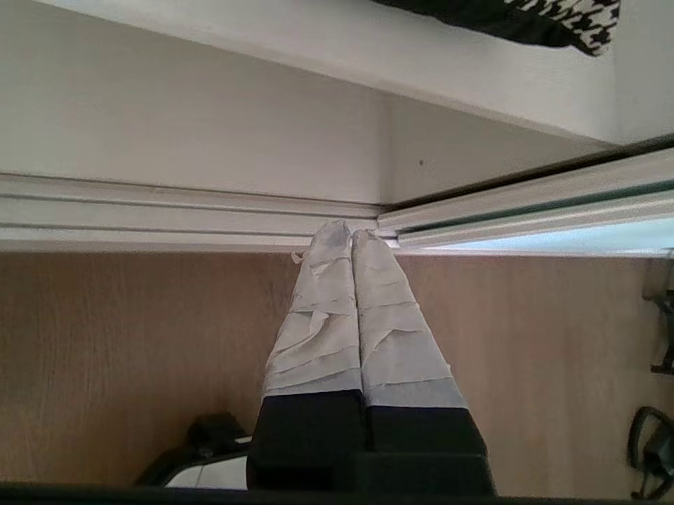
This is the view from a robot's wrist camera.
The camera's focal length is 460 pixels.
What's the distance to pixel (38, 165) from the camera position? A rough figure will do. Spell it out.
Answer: Fifty-nine centimetres
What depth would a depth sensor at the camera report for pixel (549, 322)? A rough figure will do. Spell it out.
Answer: One hundred forty centimetres
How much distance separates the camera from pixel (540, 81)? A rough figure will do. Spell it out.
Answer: Fifty-five centimetres
